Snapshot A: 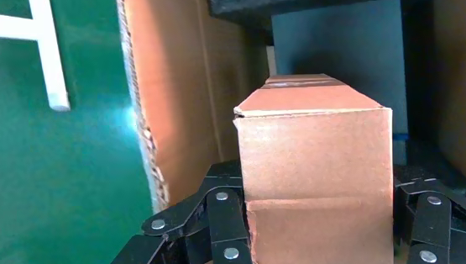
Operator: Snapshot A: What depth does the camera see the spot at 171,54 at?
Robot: The distance from the camera to the spot at 171,54 is 33.4cm.
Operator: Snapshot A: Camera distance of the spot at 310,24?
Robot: The spot at 310,24 is at a depth of 47.6cm.
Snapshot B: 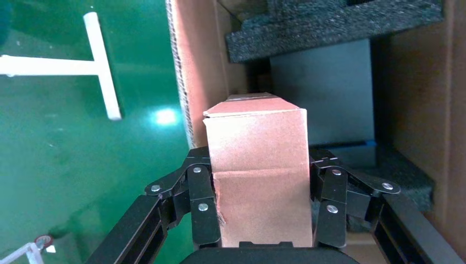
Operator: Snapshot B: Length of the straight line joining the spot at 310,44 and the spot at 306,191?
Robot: The real-world distance between the spot at 310,44 and the spot at 306,191 is approximately 25.7cm.
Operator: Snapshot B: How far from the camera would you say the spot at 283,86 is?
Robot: Seen from the camera, the spot at 283,86 lies at a depth of 44.5cm.
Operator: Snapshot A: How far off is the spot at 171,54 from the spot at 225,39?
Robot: A straight line from the spot at 225,39 to the spot at 171,54 would be 15.3cm long.
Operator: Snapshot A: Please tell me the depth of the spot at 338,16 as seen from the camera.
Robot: The spot at 338,16 lies at roughly 46.4cm from the camera.
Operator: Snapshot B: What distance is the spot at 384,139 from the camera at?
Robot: The estimated depth of the spot at 384,139 from the camera is 46.5cm.
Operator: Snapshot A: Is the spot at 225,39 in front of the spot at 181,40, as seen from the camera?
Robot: No.
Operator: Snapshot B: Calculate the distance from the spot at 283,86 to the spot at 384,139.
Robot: The Euclidean distance from the spot at 283,86 to the spot at 384,139 measures 22.5cm.
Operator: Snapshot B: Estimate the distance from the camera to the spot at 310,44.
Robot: Judging by eye, the spot at 310,44 is 32.4cm from the camera.
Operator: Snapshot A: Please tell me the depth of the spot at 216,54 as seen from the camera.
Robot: The camera depth at the spot at 216,54 is 43.6cm.
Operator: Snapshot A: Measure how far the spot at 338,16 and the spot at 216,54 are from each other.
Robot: The 3D distance between the spot at 338,16 and the spot at 216,54 comes to 16.7cm.
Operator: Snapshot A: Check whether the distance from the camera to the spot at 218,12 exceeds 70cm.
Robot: No.
